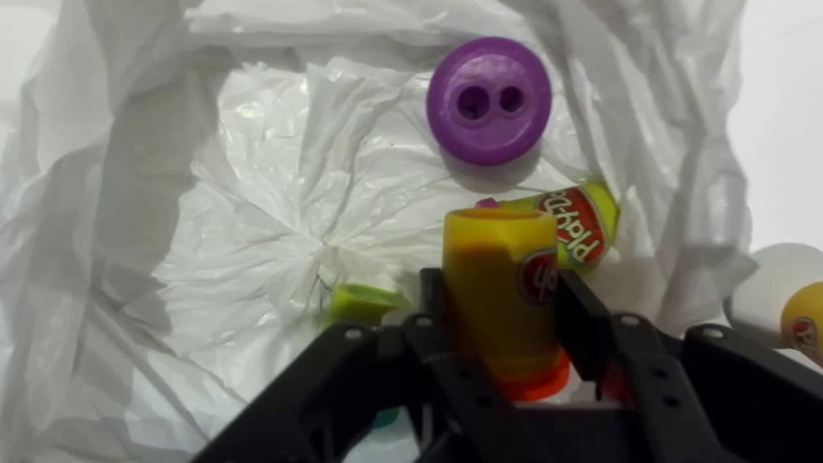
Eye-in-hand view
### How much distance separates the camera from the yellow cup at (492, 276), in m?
0.146 m

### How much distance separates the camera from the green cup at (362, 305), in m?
0.209 m

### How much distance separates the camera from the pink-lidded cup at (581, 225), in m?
0.189 m

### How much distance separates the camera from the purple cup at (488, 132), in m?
0.168 m

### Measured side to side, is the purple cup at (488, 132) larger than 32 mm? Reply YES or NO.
YES

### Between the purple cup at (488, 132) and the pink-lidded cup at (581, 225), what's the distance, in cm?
5.6 cm

